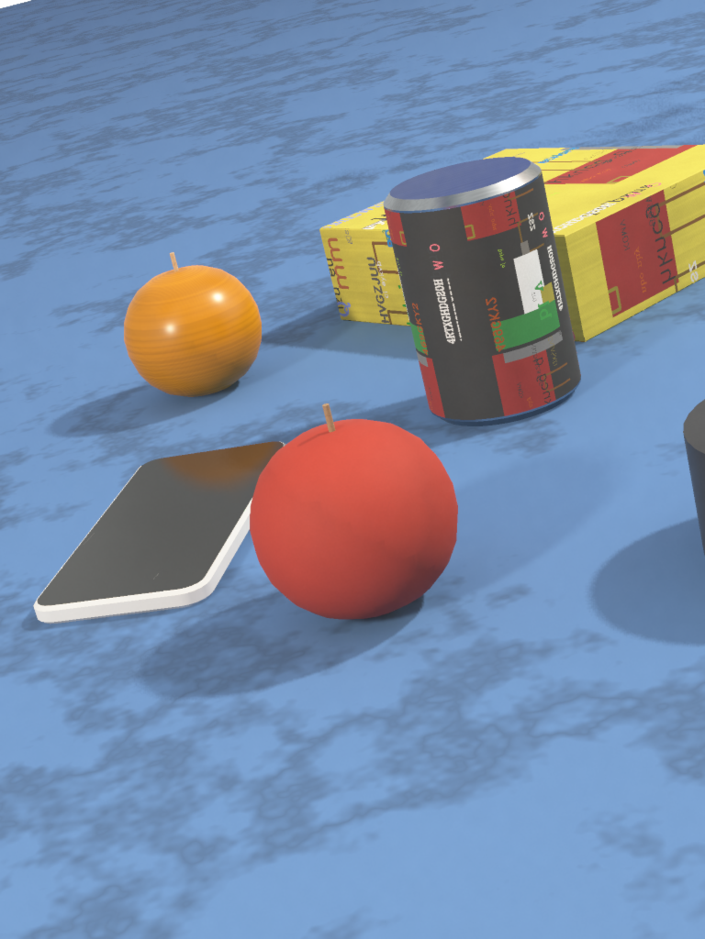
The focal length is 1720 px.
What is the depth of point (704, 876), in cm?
44.6
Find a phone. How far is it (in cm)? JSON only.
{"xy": [161, 537], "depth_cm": 73.7}
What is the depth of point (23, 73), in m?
2.936
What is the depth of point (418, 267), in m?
0.776
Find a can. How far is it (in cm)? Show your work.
Position in the image: (484, 291)
Endpoints: (457, 164), (509, 421)
Size in the image = sqrt((509 - 457)^2 + (421 - 164)^2) = 262 px
Actual size: about 12.4 cm
Distance = focal length * actual size / size in the image = 1720 * 12.4 / 262 = 81.4 cm
